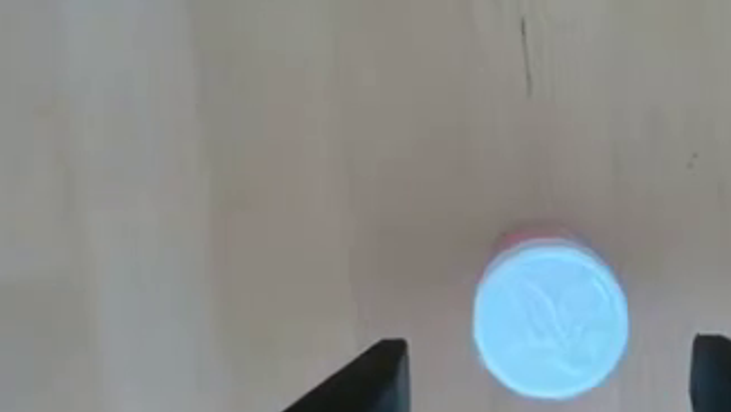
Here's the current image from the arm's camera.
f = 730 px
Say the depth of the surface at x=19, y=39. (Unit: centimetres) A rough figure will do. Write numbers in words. Twenty-eight centimetres
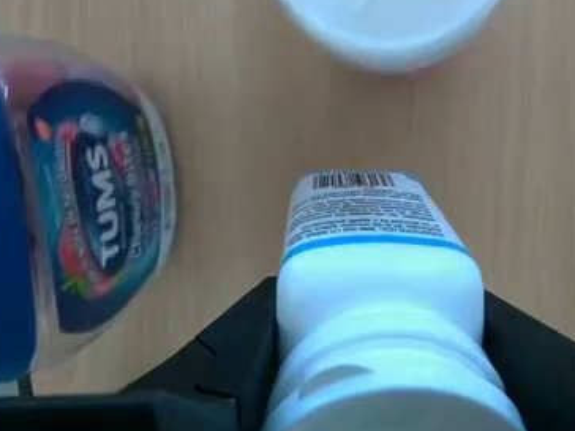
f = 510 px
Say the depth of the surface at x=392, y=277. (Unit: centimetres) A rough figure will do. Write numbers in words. Eight centimetres
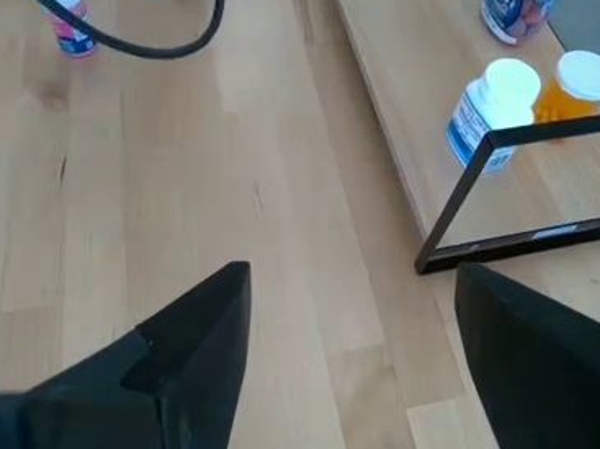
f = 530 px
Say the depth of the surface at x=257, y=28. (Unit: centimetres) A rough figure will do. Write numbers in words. Fifty-six centimetres
